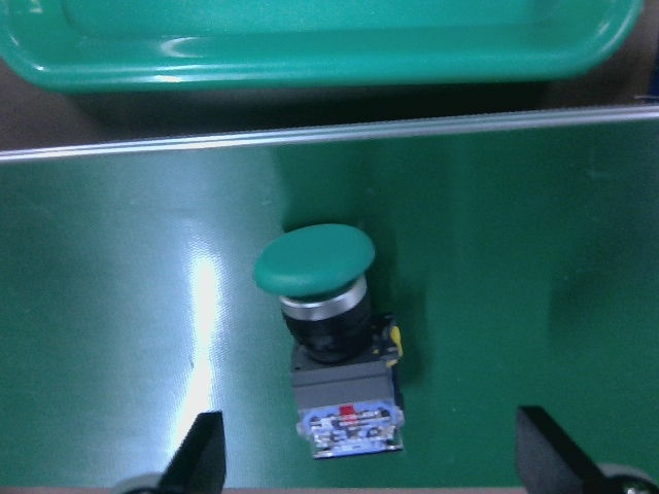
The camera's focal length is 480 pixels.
Relative to the gripper, how far over to the left or right is the green button (cm)?

Best guess: 1.7 centimeters to the left.

Gripper-frame vertical error to the green button (cm)?

Jog 5.5 centimeters up.

What's the depth of the green button in this frame (cm)?

I'd say 14.8 centimeters.

